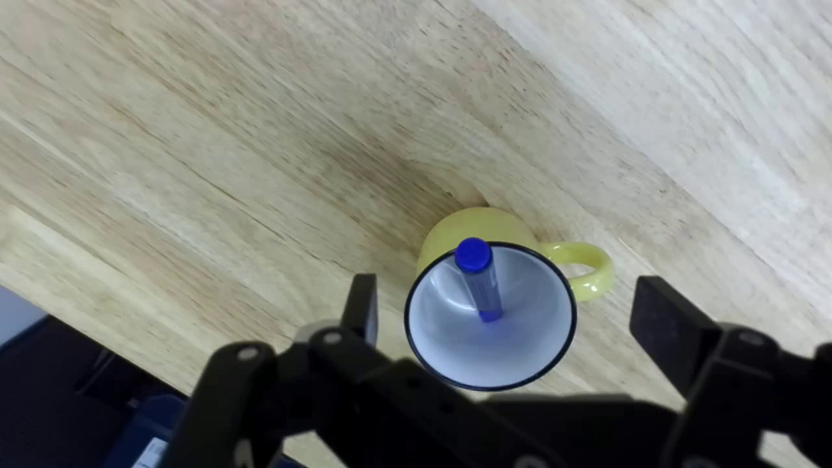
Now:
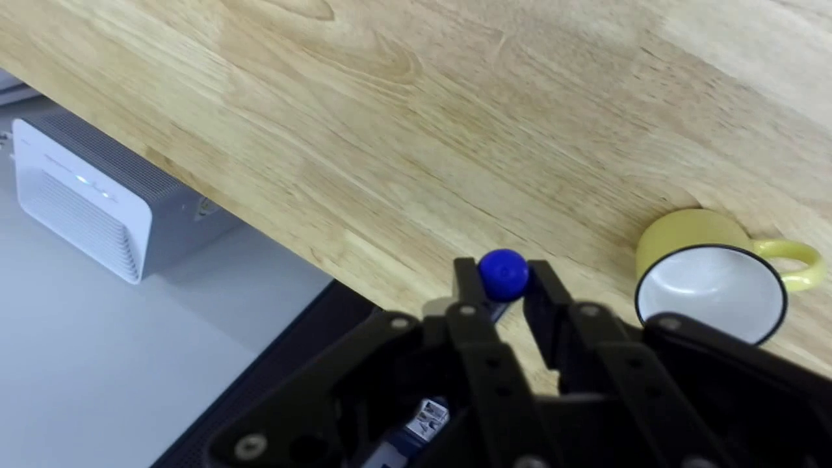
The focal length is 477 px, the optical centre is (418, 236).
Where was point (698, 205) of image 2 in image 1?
[485, 204]
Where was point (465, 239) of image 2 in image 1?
[198, 230]
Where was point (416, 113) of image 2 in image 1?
[126, 35]
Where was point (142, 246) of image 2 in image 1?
out of view
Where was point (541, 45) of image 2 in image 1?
out of view
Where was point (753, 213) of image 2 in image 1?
[541, 219]
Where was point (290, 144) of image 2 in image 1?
out of view
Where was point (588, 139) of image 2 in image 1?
[364, 106]
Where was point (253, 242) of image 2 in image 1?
out of view
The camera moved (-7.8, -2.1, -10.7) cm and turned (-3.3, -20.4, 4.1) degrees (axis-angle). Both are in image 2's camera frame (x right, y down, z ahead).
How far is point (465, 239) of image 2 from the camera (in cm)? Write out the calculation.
Same point in image 1: (198, 230)
Lens distortion: small
With the camera's turn undone = (198, 230) rotated by (3.3, 20.4, -4.1) degrees = (381, 213)
Disparity in x = 381 - 465 = -84 px
Pixels from centre = 381 - 418 = -37 px
Depth = (focal length * move right - pixels from centre * move ahead) / disparity = (477 * (-7.8) - (-37) * (-10.7)) / (-84) = (-3720.6 - 395.9) / (-84) = -4116.5 / (-84) = 49.0 cm
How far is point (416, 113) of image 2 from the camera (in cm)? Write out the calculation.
Same point in image 1: (126, 35)
Lens distortion: small
With the camera's turn undone = (126, 35) rotated by (3.3, 20.4, -4.1) degrees = (308, 46)
Disparity in x = 308 - 416 = -108 px
Pixels from centre = 308 - 418 = -110 px
Depth = (focal length * move right - pixels from centre * move ahead) / disparity = (477 * (-7.8) - (-110) * (-10.7)) / (-108) = (-3720.6 - 1177) / (-108) = -4897.6 / (-108) = 45.3 cm
